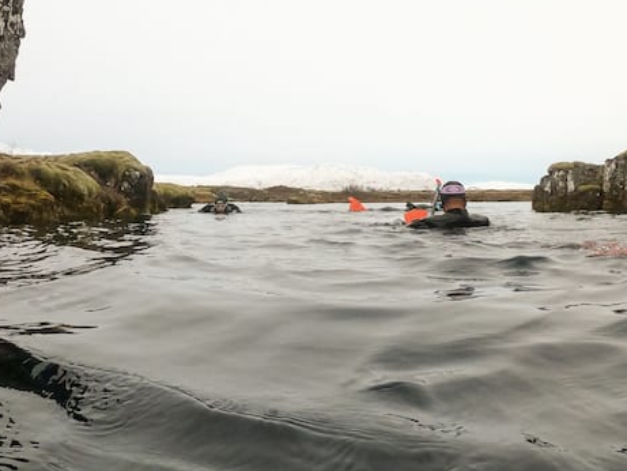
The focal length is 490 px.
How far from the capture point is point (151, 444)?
302cm

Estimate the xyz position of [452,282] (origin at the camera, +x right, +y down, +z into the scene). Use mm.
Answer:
(2342, 751, 8687)

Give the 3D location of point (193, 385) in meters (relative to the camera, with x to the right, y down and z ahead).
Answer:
(-0.92, 1.12, 3.89)

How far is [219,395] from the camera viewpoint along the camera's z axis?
3730 mm

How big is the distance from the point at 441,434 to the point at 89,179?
78.3 ft

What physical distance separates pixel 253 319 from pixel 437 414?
3.01 meters

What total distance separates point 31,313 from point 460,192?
15580mm

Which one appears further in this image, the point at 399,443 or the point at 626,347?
the point at 626,347

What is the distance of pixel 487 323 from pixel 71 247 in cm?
967

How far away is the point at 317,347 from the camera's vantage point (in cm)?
506

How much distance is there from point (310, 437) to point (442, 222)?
15224 mm

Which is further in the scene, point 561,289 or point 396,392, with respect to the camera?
point 561,289

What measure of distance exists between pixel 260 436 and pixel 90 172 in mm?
27326

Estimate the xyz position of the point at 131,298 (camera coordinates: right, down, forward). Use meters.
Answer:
(-2.54, 0.85, 6.88)

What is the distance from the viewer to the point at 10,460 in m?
2.67

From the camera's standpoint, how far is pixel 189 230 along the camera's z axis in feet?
63.2

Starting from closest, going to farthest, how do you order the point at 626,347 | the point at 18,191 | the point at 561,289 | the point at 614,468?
the point at 614,468 < the point at 626,347 < the point at 561,289 < the point at 18,191

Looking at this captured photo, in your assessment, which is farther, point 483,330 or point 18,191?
point 18,191

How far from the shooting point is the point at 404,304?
6941 mm

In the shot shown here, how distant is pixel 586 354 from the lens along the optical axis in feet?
15.8

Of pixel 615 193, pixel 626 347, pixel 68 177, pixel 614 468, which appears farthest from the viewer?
pixel 615 193

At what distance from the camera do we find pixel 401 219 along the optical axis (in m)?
26.9

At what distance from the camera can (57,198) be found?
67.5 ft
